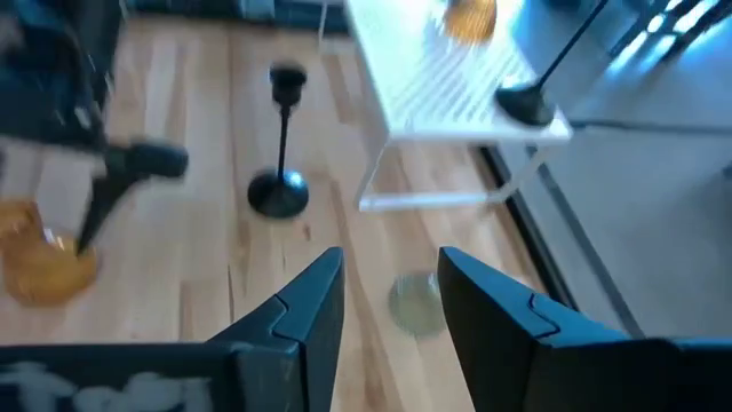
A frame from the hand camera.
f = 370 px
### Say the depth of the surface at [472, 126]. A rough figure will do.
About 37 centimetres

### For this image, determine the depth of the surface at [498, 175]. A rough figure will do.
About 53 centimetres

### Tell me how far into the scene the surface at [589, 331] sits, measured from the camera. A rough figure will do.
About 6 centimetres

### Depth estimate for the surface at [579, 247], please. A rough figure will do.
About 166 centimetres

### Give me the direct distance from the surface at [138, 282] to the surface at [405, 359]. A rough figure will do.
About 26 centimetres

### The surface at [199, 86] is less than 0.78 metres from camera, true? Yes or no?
Yes

